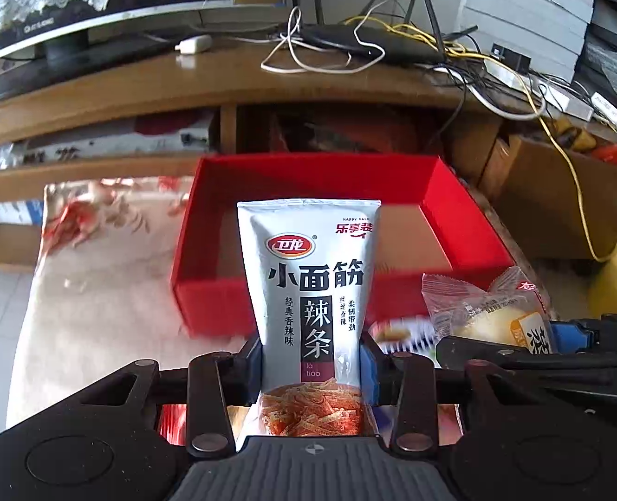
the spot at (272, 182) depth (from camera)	38.5 cm.
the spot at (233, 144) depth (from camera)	43.0 cm.
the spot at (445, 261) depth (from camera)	36.1 cm.
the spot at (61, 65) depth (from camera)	45.4 cm.
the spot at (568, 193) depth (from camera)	46.4 cm.
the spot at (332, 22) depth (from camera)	63.7 cm.
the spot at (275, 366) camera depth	12.3 cm.
